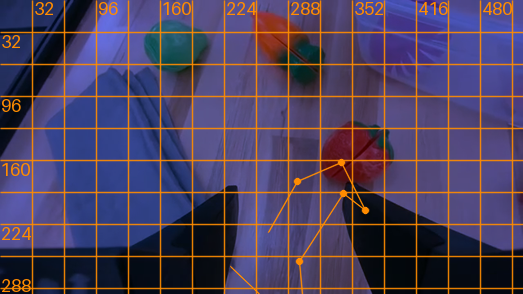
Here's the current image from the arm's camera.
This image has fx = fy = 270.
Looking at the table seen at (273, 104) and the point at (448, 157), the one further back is the table seen at (273, 104).
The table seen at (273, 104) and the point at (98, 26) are 294 mm apart.
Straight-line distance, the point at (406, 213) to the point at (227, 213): 54 mm.
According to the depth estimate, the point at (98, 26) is 361 mm from the camera.
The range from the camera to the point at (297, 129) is 228 mm.
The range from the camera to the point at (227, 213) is 86 mm.
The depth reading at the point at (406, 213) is 77 mm.
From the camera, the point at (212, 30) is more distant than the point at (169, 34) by 50 mm.
